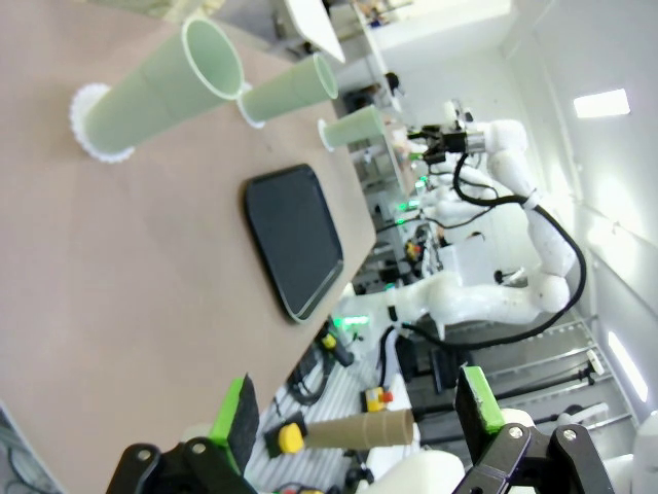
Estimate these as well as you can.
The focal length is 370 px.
(1) In terms of depth, which comes first from the camera: the spot at 307,417 or the spot at 323,132?
A. the spot at 307,417
B. the spot at 323,132
Solution: A.
(2) Which is nearer to us in this shot, the spot at 496,374 or the spot at 143,415?
A. the spot at 143,415
B. the spot at 496,374
Solution: A.
(3) Where along the depth axis is the spot at 141,58, counting from the camera?
A. 263 millimetres
B. 414 millimetres
C. 107 millimetres
D. 168 millimetres
Solution: B.
(4) Does the camera see the spot at 392,212 at a greater distance than the spot at 295,26?
A. Yes
B. No
Solution: A.
(5) So how far is the spot at 307,417 from the spot at 323,132?
A. 1133 millimetres
B. 774 millimetres
Solution: B.
